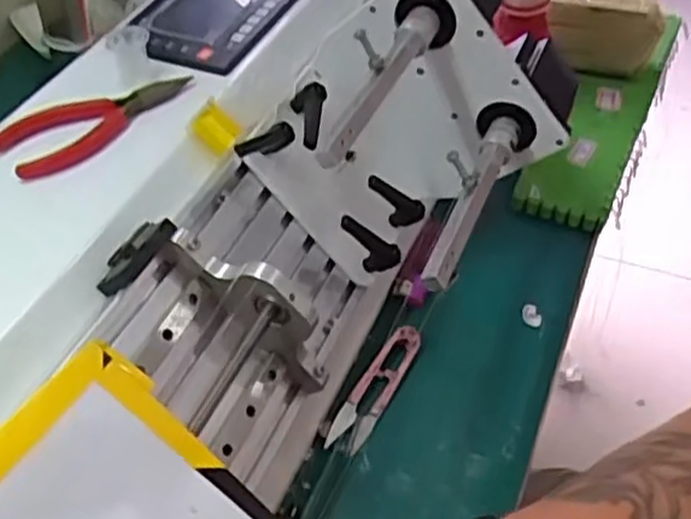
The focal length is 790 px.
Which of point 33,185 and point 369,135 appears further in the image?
point 369,135

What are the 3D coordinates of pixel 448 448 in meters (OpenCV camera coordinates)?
(0.062, 0.114, 0.475)

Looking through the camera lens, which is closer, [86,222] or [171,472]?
[171,472]

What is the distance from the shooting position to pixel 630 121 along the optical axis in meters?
0.697

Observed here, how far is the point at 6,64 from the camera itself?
0.755 metres

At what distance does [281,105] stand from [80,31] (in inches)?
8.59

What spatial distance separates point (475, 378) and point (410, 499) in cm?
10.1

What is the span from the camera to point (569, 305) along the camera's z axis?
1.829 ft

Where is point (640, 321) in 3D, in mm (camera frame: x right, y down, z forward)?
(595, 126, 1596)

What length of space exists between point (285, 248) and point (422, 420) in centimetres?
13.7

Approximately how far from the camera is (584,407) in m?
1.379

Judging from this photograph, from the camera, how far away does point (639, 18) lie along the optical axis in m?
0.728

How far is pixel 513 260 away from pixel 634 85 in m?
0.264

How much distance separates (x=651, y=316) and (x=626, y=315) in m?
0.056

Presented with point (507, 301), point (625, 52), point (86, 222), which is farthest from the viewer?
point (625, 52)

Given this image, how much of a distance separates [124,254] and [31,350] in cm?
6.3

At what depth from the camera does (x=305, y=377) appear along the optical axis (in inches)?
17.10

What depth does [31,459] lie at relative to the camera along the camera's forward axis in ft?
0.999

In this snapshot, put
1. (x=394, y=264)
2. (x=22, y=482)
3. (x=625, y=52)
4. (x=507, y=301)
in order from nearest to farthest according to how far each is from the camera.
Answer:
1. (x=22, y=482)
2. (x=394, y=264)
3. (x=507, y=301)
4. (x=625, y=52)

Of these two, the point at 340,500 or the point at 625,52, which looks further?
the point at 625,52

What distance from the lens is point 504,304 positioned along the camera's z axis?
55.8 centimetres

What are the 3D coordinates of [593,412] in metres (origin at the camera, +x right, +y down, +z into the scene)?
(0.434, 0.267, 1.380)

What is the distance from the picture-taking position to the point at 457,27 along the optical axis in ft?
1.488
